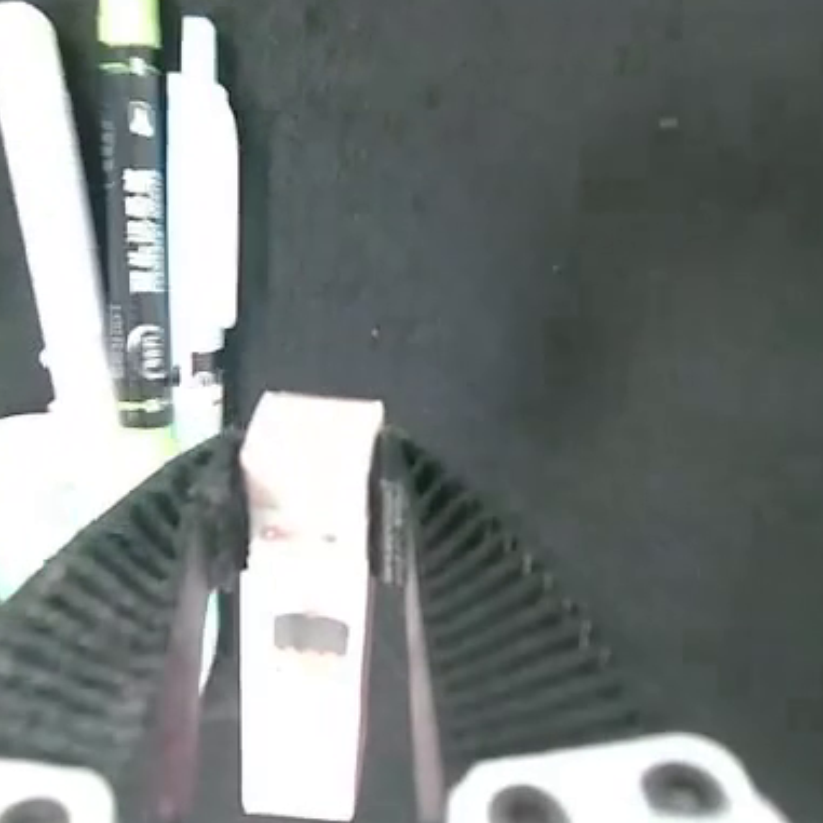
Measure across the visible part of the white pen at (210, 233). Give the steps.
Real span ≈ 1.3 cm
Edges: (169, 233), (238, 233)
Span in pixels = 238 - 169 = 69 px
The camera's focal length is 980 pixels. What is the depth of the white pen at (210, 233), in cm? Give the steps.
Distance from the camera = focal length × real span / span in pixels = 980 × 1.3 / 69 = 18.5 cm
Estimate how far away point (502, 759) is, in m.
0.082
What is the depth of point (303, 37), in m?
0.191
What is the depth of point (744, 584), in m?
0.220
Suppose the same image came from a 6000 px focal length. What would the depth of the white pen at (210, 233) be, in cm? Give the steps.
Distance from the camera = focal length × real span / span in pixels = 6000 × 1.3 / 69 = 113.0 cm
